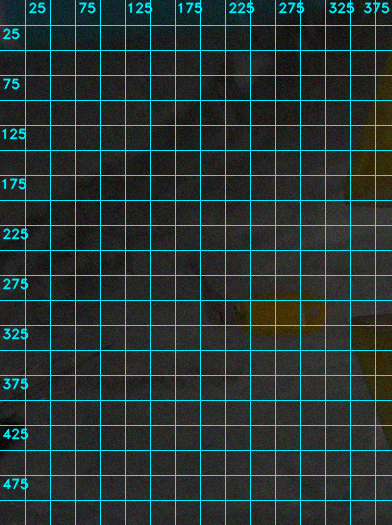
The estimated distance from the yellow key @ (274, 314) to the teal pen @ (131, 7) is 6.6in.
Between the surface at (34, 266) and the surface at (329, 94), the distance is 8.6in.
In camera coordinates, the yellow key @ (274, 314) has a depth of 9.3in.
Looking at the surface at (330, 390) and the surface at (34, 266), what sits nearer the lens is the surface at (330, 390).
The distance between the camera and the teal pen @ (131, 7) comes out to 8.5in.
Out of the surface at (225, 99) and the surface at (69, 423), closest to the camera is the surface at (225, 99).
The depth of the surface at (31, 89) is 11.3in.
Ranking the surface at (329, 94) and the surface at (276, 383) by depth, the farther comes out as the surface at (276, 383).
